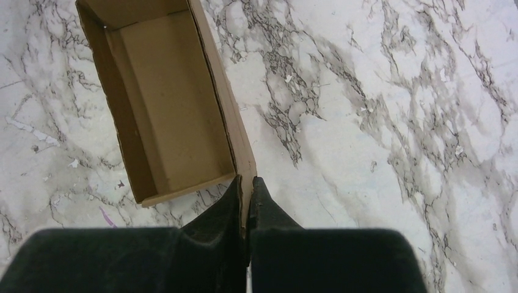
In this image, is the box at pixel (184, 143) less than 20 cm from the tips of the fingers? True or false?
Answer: true
